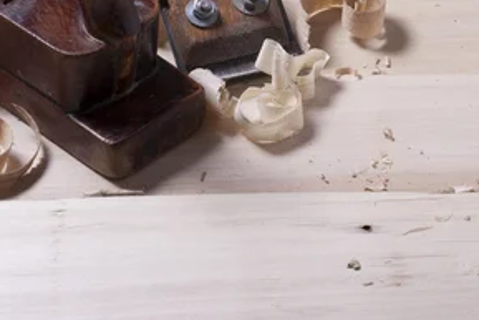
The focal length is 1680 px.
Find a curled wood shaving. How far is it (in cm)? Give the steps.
Position in the image: (270, 98)
Opposite edges: (219, 113), (327, 62)
Apparent size = sqrt((327 - 219)**2 + (113 - 62)**2) = 119 px
Actual size ~ 5.7 cm
Depth = focal length * actual size / apparent size = 1680 * 5.7 / 119 = 80.5 cm
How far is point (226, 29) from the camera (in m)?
0.819
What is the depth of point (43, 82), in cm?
77.3
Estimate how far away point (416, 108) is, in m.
0.816
